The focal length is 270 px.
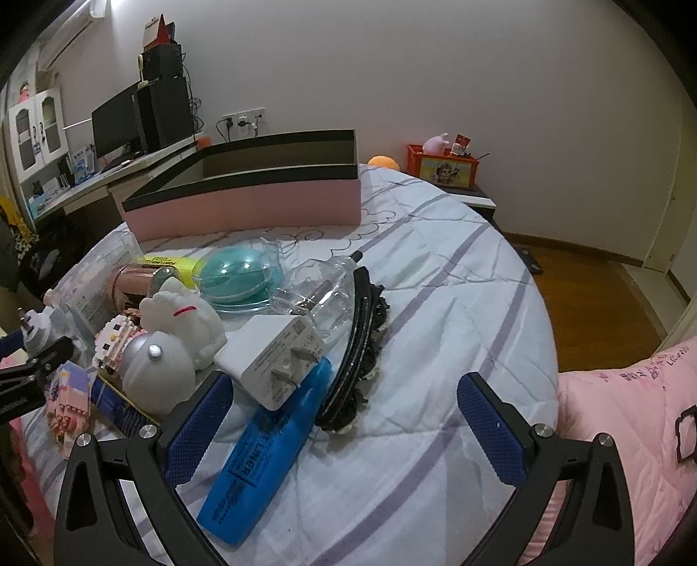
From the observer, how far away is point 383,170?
370mm

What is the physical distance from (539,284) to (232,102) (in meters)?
1.966

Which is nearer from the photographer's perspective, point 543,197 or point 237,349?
point 237,349

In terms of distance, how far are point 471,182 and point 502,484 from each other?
1336 mm

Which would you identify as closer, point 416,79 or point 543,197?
point 416,79

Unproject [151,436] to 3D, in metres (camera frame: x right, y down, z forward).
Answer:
(-0.058, 0.042, 0.057)

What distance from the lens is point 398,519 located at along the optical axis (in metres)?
0.079

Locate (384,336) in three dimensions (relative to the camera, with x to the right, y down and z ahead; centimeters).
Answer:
(2.3, 2.1, 14.9)

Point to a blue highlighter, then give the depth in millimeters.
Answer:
[266,453], 95 millimeters

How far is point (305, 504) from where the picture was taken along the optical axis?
0.086 m

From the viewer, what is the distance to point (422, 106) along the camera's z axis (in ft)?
3.450

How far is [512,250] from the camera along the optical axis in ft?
0.721

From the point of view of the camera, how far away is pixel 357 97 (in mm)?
1048

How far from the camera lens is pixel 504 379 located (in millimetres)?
123

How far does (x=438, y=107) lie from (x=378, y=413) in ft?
4.777

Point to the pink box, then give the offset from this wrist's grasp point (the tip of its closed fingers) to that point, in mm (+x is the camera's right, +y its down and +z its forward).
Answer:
(244, 205), offset (-95, -126, 105)

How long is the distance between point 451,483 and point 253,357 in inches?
3.89

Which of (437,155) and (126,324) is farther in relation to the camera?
(437,155)

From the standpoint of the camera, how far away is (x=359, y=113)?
110.7cm
